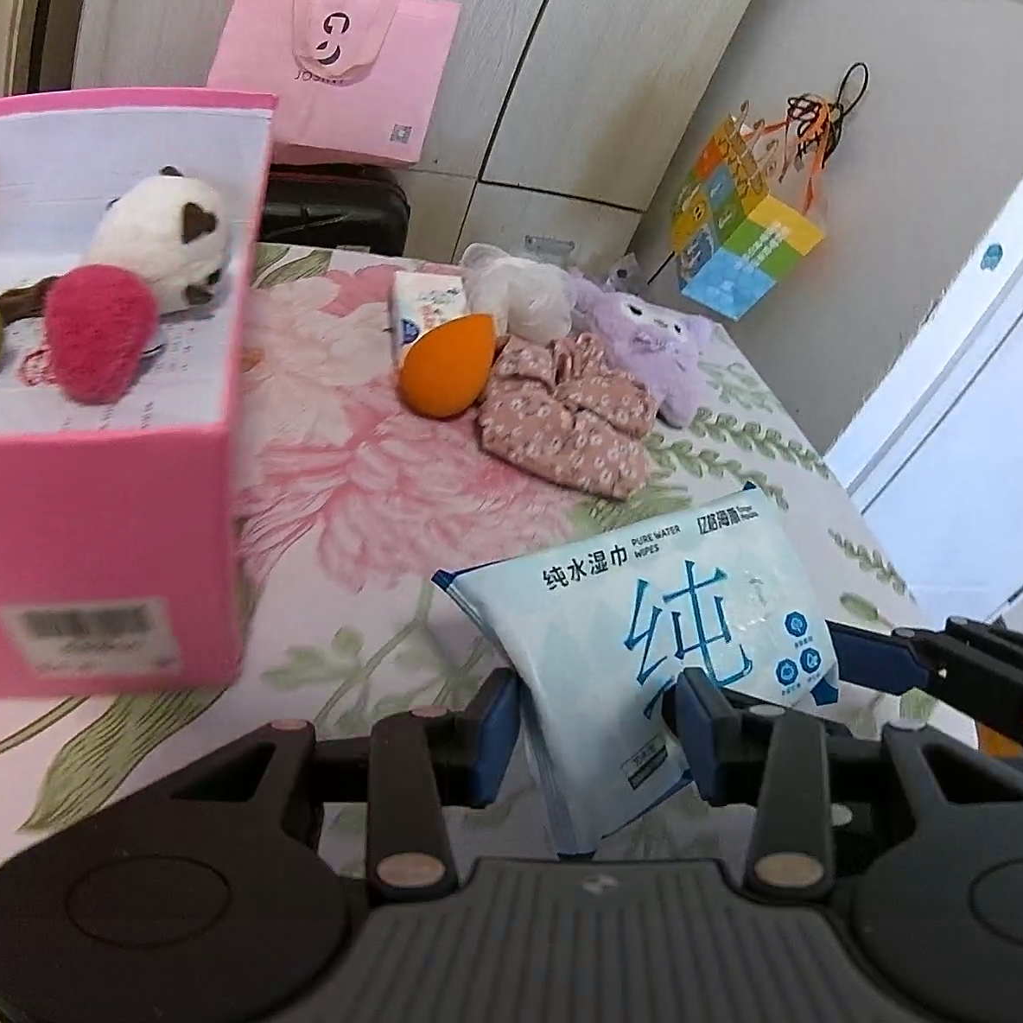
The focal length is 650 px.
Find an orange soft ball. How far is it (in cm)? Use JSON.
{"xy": [447, 368], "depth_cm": 28.0}
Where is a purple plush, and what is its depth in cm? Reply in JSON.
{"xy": [657, 345], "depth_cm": 36.6}
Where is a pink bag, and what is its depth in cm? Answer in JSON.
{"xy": [355, 72], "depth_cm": 63.0}
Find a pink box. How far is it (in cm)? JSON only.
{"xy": [67, 540], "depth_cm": 10.4}
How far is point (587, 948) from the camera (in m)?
0.050
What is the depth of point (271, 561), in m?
0.215
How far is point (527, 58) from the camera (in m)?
0.797
